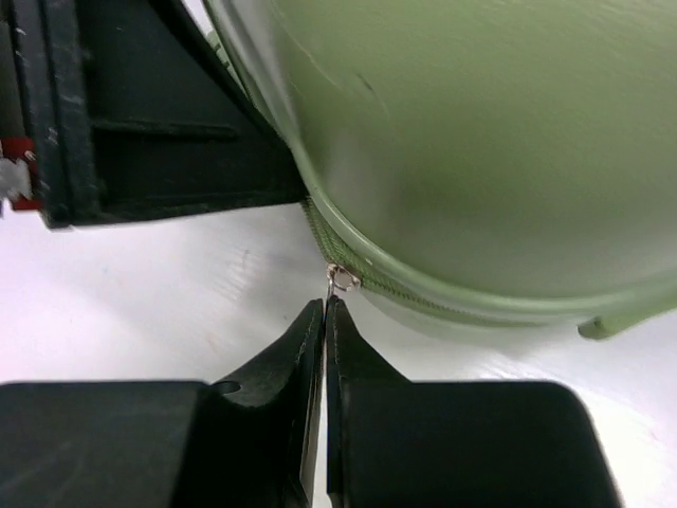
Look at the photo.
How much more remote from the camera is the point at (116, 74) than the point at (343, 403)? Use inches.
2.4
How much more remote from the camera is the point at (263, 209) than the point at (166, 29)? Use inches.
7.7
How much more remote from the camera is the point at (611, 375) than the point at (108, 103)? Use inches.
5.4
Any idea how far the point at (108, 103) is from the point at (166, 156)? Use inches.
0.7
